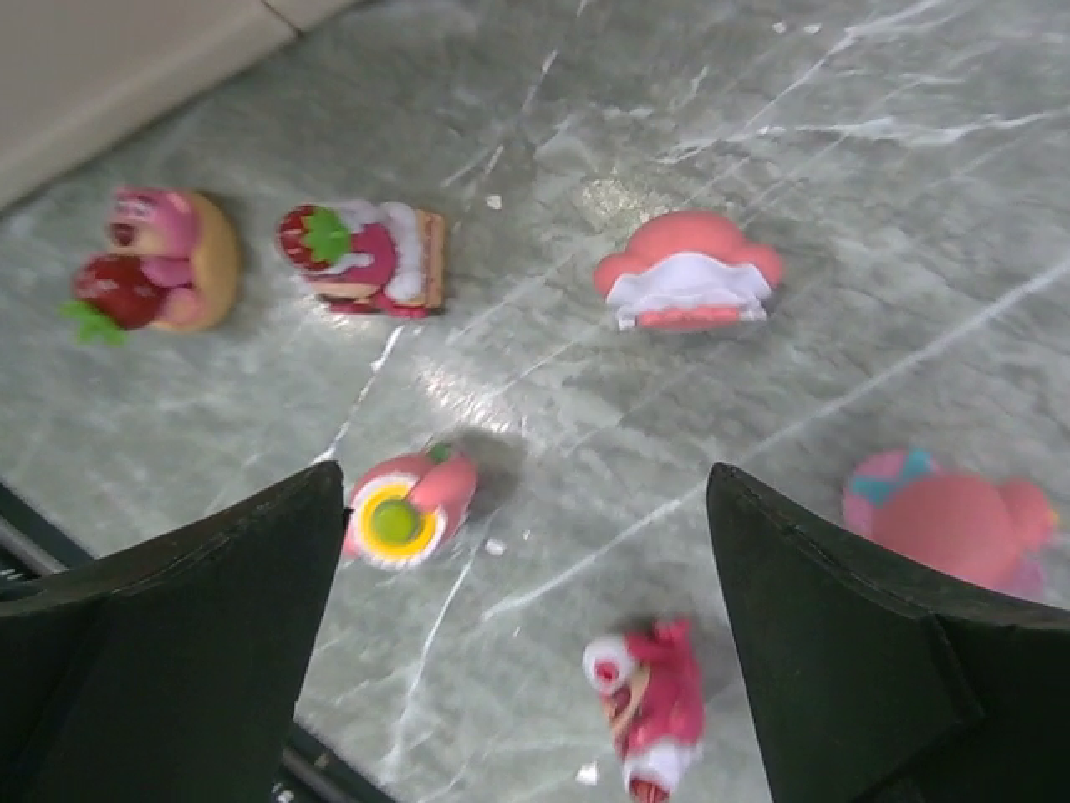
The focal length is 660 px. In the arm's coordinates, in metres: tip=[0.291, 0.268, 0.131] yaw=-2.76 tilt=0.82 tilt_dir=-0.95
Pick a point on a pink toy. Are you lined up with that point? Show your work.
Pink toy: pixel (644, 676)
Spot straight below the gripper: (609, 420)
Error right in the image: about 0.019 m
Error up in the image: about -0.086 m
Image right, in the arm's axes = (cos(yaw), sin(yaw)) = (cos(-2.76), sin(-2.76)) = (-0.928, -0.372)
Image up, in the arm's axes = (-sin(yaw), cos(yaw)) = (0.372, -0.928)
Move = error right * image right + error up * image up = 0.019 * (-0.928, -0.372) + (-0.086) * (0.372, -0.928) = (-0.050, 0.073) m
Goal = tip + move = (0.291, 0.268) + (-0.050, 0.073) = (0.241, 0.341) m
Length of the move = sqrt((-0.050)^2 + 0.073^2) = 0.088 m
Lined up (within 0.02 m)? 0.088 >= 0.02, so no
